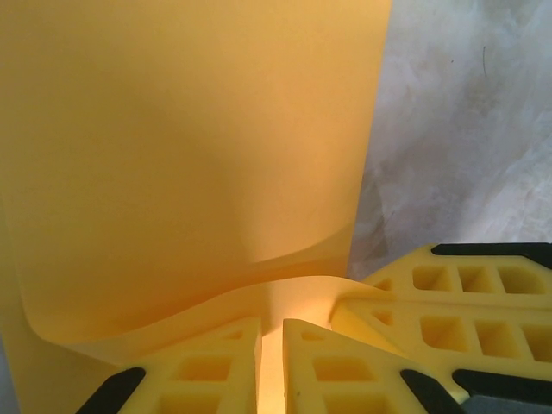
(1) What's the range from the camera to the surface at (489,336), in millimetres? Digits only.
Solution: 84
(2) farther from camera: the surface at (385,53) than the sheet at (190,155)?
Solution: yes
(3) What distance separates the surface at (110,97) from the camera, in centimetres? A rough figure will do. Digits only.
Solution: 6
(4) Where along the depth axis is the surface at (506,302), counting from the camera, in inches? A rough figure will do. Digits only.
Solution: 3
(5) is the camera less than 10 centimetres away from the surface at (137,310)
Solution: yes
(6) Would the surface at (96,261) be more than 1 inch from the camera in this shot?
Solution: yes
